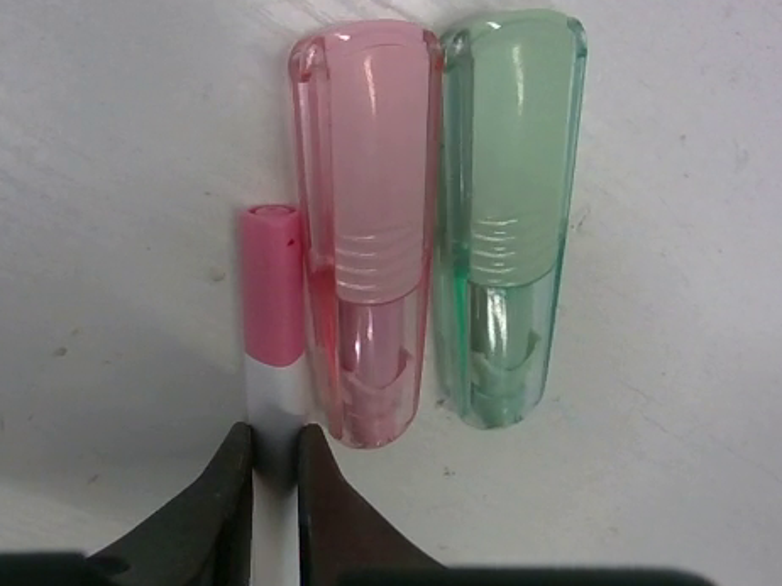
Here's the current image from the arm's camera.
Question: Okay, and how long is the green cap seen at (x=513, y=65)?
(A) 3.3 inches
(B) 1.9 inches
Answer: A

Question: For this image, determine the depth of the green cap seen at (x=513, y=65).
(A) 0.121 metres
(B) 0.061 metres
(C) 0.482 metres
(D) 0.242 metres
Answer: A

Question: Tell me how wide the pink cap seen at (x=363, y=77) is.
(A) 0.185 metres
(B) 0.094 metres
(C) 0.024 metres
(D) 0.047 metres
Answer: C

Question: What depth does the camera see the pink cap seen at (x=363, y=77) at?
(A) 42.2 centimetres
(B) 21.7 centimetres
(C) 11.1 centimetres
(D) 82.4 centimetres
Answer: C

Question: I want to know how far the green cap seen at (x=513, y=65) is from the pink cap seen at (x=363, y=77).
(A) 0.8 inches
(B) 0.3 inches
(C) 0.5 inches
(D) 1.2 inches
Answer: D

